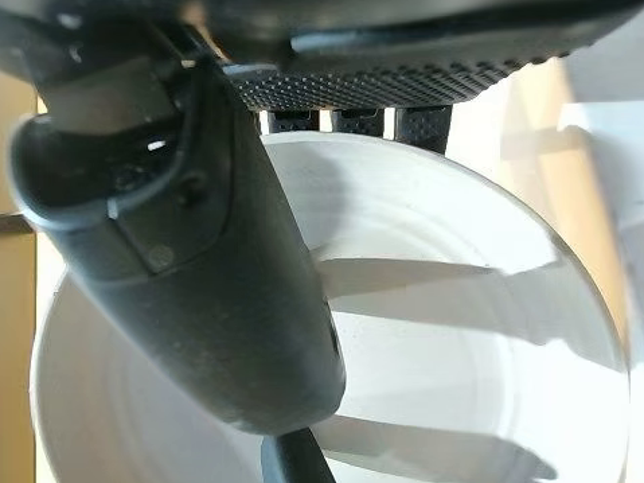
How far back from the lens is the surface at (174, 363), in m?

0.066 m

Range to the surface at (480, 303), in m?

0.136 m

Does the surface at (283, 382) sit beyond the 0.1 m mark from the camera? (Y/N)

N

